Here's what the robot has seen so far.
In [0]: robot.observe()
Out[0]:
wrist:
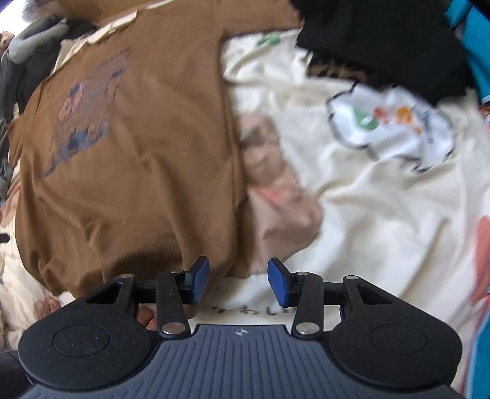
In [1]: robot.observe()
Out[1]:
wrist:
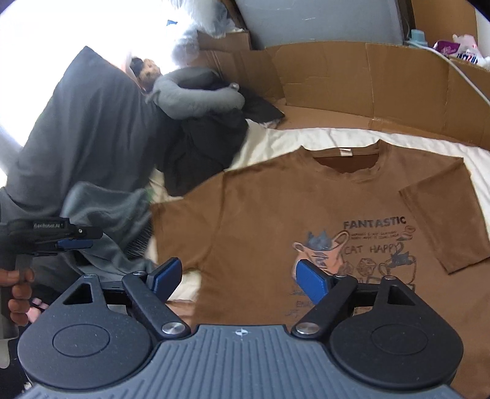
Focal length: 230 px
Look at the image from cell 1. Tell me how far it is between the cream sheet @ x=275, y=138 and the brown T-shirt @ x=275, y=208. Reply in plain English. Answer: Around 219 mm, point to point.
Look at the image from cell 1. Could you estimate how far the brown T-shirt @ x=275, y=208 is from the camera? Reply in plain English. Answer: Looks like 435 mm.
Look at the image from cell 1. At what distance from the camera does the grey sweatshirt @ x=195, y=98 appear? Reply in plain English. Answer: Somewhere near 539 mm.
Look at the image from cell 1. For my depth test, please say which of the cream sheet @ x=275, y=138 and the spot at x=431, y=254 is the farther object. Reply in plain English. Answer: The cream sheet @ x=275, y=138 is farther.
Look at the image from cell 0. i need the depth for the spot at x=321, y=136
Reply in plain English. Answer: It's about 226 mm away.
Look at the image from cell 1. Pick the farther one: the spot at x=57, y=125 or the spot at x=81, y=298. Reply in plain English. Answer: That would be the spot at x=57, y=125.
